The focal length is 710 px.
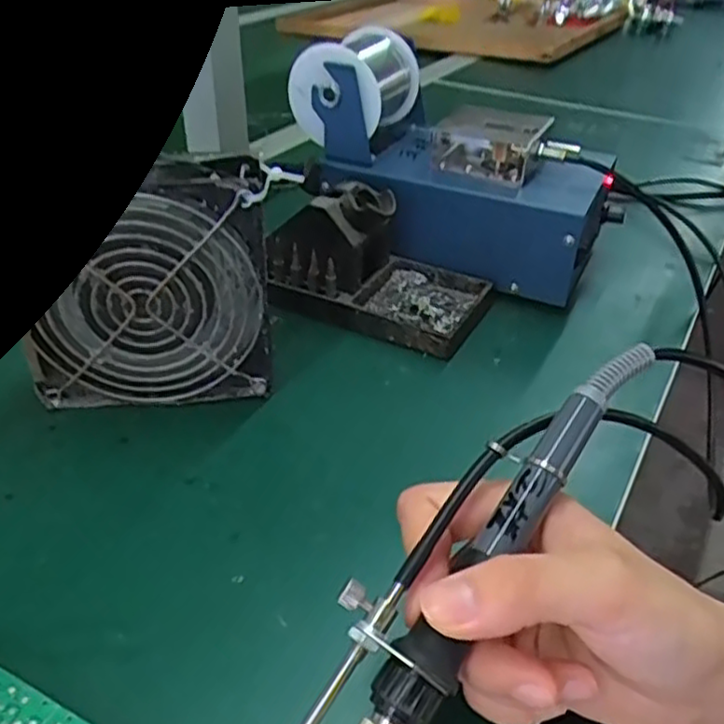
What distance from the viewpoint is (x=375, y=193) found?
0.441 m

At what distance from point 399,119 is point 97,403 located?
0.966 ft

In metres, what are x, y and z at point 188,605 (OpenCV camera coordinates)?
(-0.068, 0.096, 0.281)

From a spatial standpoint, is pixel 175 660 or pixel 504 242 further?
pixel 504 242

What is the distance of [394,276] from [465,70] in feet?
2.247

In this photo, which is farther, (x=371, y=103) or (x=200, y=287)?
(x=371, y=103)

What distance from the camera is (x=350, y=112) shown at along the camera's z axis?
0.457 meters

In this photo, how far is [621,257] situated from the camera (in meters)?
0.531

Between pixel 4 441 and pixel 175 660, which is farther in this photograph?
pixel 4 441

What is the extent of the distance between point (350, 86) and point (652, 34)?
3.682 ft

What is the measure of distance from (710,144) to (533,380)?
0.503 metres

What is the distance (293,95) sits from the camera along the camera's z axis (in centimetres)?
47.5

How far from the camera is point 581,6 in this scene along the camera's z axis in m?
1.297

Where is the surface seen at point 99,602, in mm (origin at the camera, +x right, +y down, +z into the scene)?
(-103, 94, 280)

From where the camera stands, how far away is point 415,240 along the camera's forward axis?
1.551 ft

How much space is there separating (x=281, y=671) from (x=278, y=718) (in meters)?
0.017

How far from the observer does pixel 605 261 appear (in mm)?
529

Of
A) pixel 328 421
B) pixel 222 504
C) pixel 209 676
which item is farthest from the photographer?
pixel 328 421

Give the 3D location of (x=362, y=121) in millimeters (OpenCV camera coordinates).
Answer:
(0, -155, 460)

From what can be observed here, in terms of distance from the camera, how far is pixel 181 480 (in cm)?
33.3

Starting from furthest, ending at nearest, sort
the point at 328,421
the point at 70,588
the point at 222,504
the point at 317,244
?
the point at 317,244
the point at 328,421
the point at 222,504
the point at 70,588

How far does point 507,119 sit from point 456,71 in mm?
638

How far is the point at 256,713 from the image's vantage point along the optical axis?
0.817ft
